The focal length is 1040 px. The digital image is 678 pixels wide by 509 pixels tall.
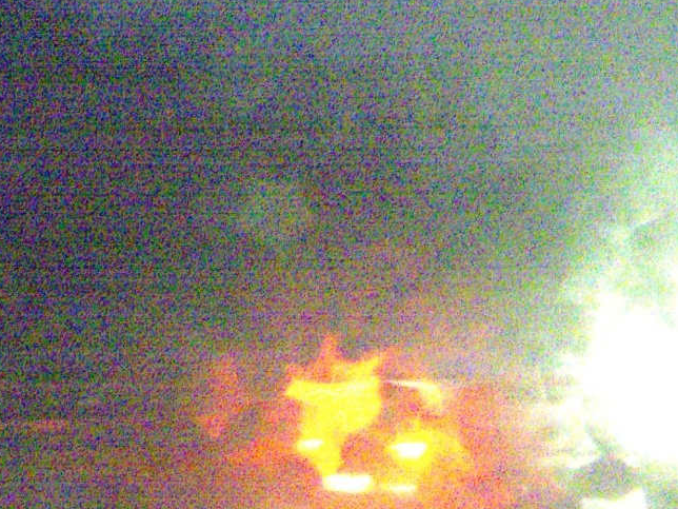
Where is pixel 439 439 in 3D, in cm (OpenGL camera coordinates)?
(85, -155, -922)

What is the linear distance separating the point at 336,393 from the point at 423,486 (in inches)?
43.5

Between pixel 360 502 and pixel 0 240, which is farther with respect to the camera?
pixel 0 240

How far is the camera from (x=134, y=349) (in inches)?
1659

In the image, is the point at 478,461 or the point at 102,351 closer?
the point at 478,461

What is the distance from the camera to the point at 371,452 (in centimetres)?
863

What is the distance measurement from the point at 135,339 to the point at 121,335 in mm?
720

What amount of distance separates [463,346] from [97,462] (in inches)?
1528

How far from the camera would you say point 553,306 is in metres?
56.9

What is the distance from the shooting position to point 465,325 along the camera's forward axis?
171 ft

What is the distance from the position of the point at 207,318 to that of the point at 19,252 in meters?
9.09

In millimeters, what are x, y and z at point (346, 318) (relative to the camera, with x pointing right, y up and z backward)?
(260, -2742, -46840)

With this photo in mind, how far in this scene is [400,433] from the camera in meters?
8.97

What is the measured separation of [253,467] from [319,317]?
37989 mm

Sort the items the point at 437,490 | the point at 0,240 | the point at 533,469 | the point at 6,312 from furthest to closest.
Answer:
the point at 6,312 > the point at 0,240 > the point at 533,469 > the point at 437,490

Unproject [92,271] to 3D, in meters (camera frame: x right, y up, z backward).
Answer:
(-10.27, -0.60, -42.47)

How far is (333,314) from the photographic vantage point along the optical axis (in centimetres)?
4666

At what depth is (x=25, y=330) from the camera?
45.4 m

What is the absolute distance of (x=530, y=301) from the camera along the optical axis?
2268 inches

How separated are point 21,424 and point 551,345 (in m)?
47.3

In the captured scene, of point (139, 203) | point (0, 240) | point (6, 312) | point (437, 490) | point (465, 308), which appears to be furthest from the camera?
point (465, 308)

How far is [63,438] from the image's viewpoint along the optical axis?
42.4 feet

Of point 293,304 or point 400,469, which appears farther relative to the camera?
point 293,304
